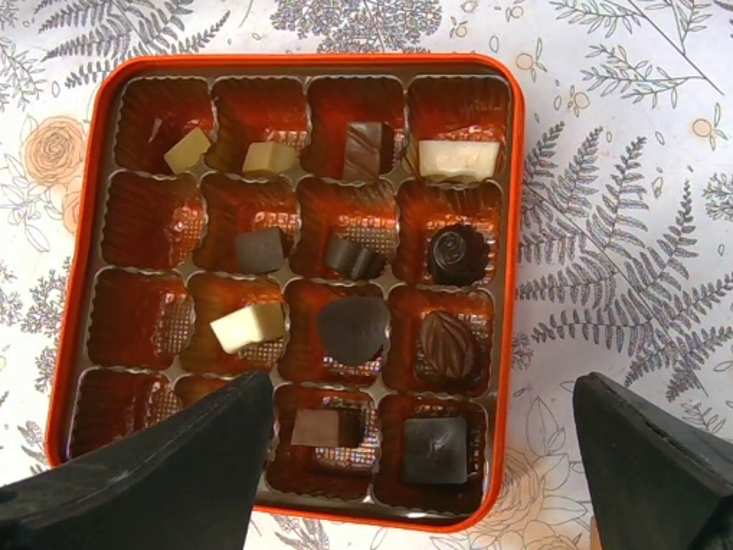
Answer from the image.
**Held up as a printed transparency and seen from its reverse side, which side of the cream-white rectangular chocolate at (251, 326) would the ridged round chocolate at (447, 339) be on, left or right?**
Left

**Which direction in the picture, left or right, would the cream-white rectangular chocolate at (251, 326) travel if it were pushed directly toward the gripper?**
Right

